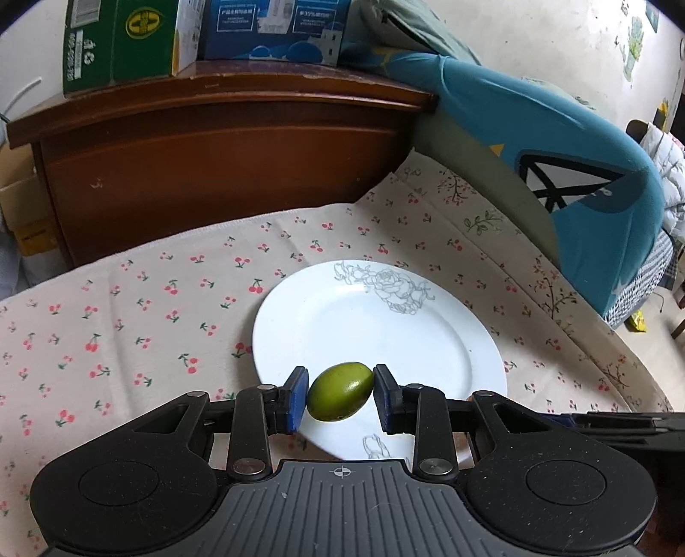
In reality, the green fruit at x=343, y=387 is 2 cm wide.
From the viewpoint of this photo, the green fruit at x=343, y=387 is 13 cm away.
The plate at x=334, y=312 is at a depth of 27 cm.
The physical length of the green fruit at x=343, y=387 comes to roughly 3 cm.
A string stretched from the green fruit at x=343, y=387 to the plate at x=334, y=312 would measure 14 cm.
